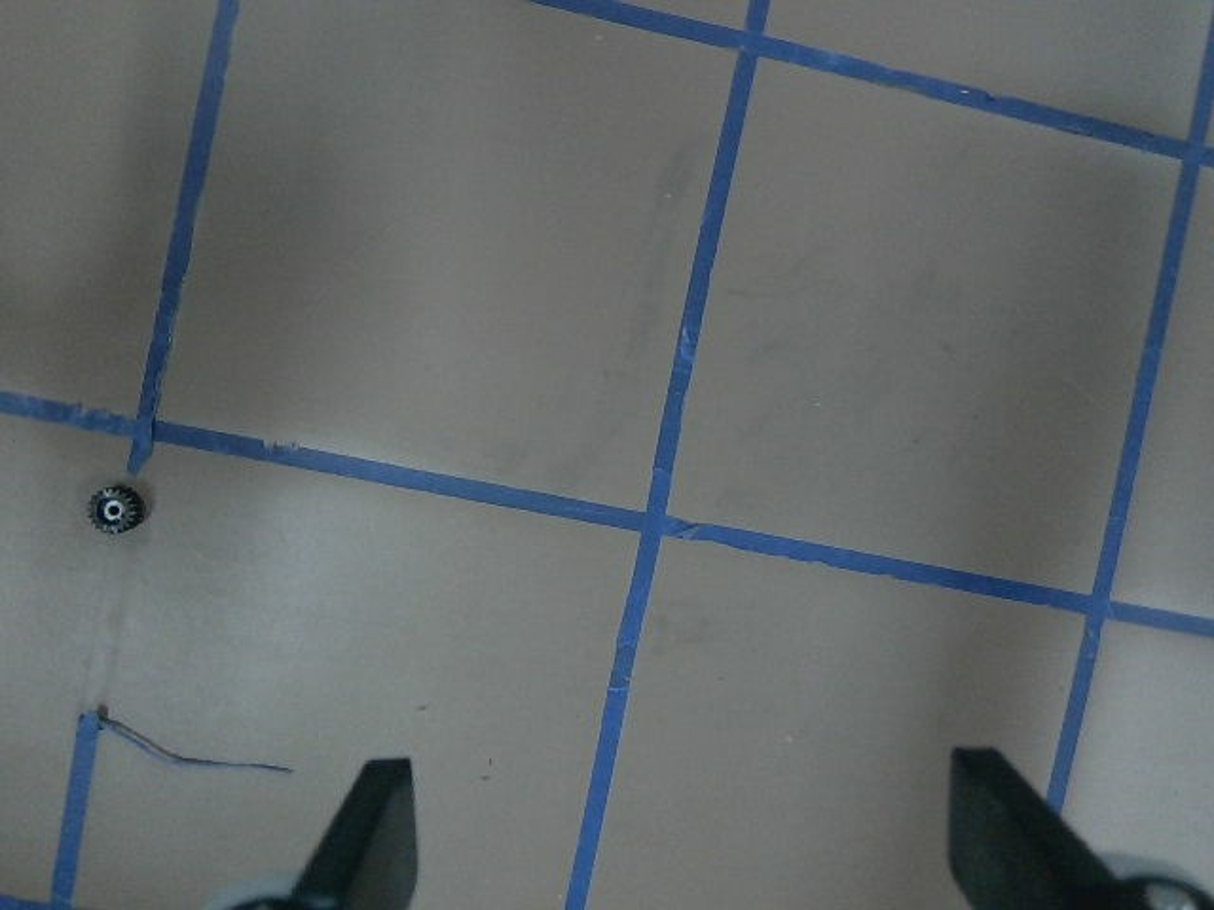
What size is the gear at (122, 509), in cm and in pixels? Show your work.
Actual size ~ 2.5 cm
Endpoints: (90, 509), (143, 509)
Size in the image = 143 - 90 = 53 px
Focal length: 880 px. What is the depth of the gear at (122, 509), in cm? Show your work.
Distance from the camera = focal length * actual size / size in the image = 880 * 2.5 / 53 = 41.5 cm
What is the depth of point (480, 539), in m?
0.43
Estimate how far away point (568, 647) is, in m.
0.44
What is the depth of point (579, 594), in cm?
43.7
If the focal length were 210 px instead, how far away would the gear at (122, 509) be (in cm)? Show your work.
Distance from the camera = focal length * actual size / size in the image = 210 * 2.5 / 53 = 9.9 cm
